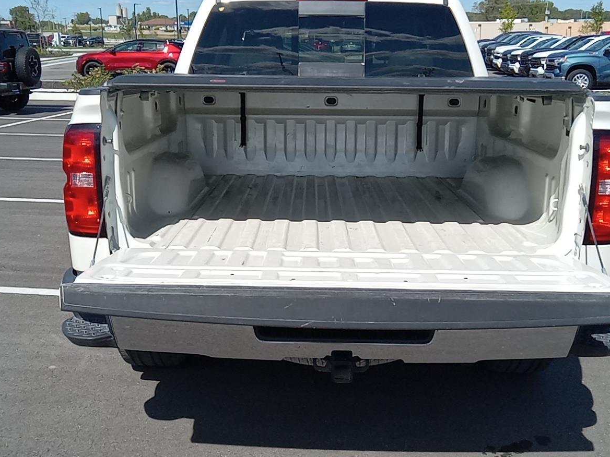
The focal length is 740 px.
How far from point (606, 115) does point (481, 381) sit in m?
1.65

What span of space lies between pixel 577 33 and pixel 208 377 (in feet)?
255

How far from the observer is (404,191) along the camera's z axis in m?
4.96

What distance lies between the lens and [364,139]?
5221 millimetres

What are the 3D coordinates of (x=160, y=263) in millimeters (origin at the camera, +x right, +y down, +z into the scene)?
(-648, 158, 3299)

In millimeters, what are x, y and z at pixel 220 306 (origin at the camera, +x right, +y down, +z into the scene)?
(-319, 294, 2773)

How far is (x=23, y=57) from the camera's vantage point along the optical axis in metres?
16.2

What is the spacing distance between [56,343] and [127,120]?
5.35 ft

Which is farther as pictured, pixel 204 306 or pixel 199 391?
pixel 199 391

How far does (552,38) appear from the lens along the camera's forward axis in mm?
32529

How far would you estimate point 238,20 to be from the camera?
5139 mm

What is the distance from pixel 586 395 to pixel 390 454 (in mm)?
1272

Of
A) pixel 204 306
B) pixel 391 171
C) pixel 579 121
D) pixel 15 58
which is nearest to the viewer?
pixel 204 306

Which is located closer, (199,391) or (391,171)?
(199,391)

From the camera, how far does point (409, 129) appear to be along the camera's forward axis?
5.17 metres

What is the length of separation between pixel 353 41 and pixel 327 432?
2734mm

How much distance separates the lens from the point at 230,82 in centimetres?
313

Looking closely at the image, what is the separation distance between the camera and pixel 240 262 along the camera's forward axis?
11.1 feet

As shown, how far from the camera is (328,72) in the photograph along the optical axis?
4.87 m

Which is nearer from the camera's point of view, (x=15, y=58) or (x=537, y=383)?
(x=537, y=383)

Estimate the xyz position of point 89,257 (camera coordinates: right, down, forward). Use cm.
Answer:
(-100, 14, 341)

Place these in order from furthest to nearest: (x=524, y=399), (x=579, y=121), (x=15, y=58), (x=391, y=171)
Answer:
(x=15, y=58) > (x=391, y=171) > (x=524, y=399) > (x=579, y=121)

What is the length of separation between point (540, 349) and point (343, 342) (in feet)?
2.58
